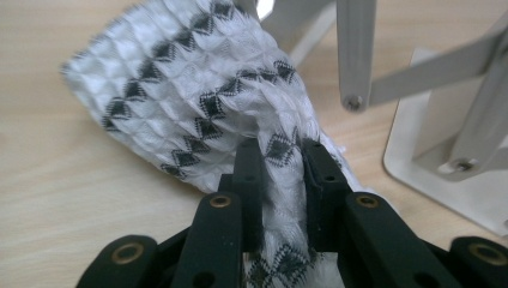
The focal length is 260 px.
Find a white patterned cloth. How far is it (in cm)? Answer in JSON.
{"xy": [183, 81], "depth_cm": 8.9}
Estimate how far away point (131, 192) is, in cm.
13.1
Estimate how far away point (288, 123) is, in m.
0.085
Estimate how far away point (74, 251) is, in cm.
11.6
